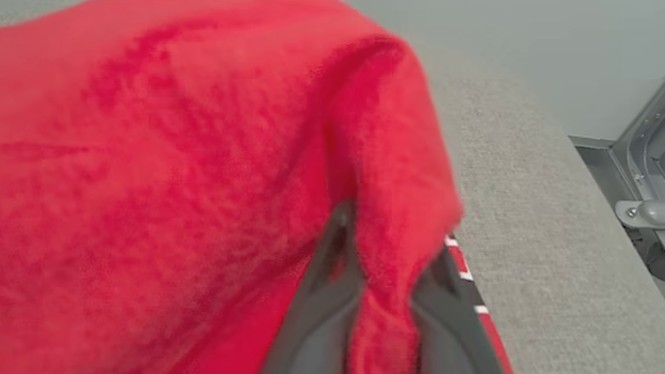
Input: Say whether the point at (567, 189) sits closer to the lens than the point at (592, 329) does. Write 1 for yes and 0 for no.
Output: 0
Input: Say whether the point at (500, 142) sits closer to the lens than the point at (661, 314) does. Write 1 for yes and 0 for no.
Output: 0
Input: Say whether the point at (512, 36) sits closer to the lens than the point at (499, 136) does. Write 1 for yes and 0 for no.
Output: 0
Input: Distance of the point at (386, 3) from the lens in millimetres? Reply in plain English.
Output: 628 millimeters, roughly.
Input: Q: distance between the point at (592, 329) and the point at (500, 142) in millimetres? Reply in plain English.
Output: About 114 millimeters.
